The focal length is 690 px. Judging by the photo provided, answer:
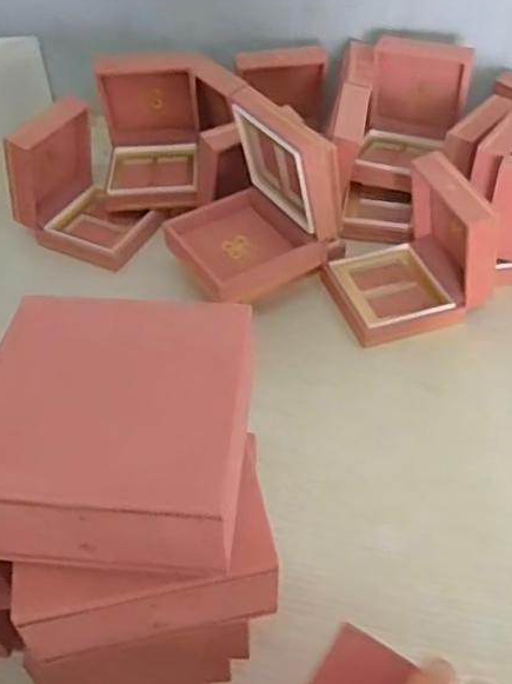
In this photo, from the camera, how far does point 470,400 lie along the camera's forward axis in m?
0.52

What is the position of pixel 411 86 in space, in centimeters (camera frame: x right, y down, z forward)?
(15.1, -24.9, 66.8)

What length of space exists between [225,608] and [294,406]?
0.25 m

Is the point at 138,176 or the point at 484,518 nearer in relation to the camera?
the point at 484,518

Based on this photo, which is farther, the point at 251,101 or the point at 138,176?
the point at 138,176

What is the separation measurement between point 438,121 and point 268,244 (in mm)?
265

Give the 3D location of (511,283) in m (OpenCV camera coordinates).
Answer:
(0.217, -0.050, 0.585)

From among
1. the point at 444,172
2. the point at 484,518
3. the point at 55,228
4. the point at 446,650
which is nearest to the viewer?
the point at 446,650

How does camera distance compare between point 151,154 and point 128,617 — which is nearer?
point 128,617

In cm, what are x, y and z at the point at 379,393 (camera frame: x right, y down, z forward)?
(9.4, 3.9, 52.2)

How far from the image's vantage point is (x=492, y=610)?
410mm

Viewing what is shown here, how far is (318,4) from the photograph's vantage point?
682 mm

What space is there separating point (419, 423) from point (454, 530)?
0.09 m

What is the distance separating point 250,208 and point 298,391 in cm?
16.1

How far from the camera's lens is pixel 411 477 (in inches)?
18.63

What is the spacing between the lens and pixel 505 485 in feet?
1.55

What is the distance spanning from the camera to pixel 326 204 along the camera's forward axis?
0.51m

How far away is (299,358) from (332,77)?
0.32 m

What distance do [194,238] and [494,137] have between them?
9.92 inches

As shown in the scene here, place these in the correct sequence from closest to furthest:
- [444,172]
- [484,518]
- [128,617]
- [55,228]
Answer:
[128,617]
[484,518]
[444,172]
[55,228]

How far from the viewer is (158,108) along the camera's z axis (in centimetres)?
66.7

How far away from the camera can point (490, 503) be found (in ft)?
1.52

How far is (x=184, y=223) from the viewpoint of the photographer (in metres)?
0.54
